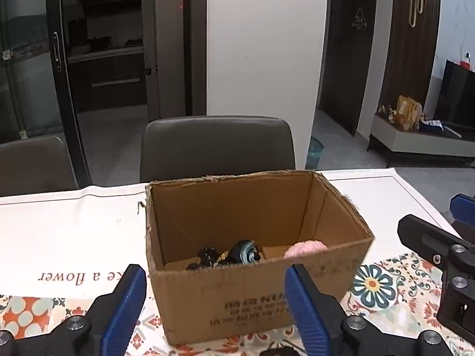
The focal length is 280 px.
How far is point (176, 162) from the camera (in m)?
0.647
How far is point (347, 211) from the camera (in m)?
0.308
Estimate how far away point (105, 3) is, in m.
2.537
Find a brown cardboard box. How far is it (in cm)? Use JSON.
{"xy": [282, 208], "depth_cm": 40.0}
